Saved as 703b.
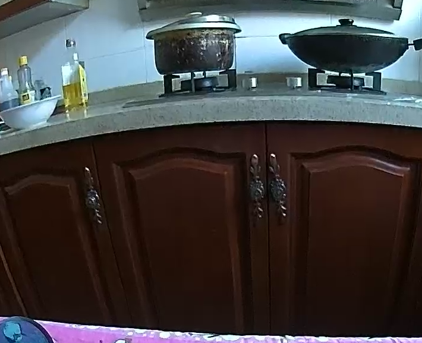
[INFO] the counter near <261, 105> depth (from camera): 73.7 cm
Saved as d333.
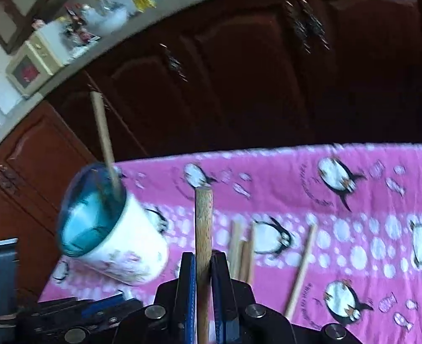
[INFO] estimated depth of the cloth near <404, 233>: 21.0 cm
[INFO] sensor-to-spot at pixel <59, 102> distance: 106.7 cm
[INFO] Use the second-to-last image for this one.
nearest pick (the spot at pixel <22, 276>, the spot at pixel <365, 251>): The spot at pixel <365, 251>
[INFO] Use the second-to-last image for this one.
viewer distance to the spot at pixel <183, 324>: 95.3 cm
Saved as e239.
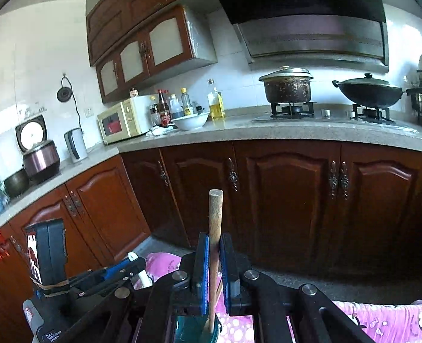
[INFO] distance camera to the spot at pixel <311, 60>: 81.4 cm
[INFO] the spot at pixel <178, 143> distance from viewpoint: 81.9 cm
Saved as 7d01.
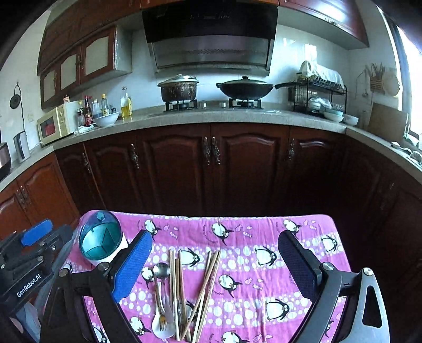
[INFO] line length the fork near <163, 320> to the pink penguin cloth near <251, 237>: 28.9 cm
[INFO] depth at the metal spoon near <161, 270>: 34.3 cm
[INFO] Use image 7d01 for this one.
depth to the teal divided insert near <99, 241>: 31.6 cm
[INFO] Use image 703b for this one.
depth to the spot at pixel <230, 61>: 98.2 cm
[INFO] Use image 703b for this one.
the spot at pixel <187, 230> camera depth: 86.6 cm
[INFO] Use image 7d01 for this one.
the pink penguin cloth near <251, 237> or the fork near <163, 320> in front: The fork
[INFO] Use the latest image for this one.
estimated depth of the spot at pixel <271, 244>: 38.0 cm
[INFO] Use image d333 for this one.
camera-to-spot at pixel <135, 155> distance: 120.6 cm
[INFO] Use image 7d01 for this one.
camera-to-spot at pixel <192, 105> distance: 95.7 cm
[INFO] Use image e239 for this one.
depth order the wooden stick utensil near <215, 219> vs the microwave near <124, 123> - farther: The microwave
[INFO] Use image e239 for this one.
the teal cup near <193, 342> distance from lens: 18.7 cm
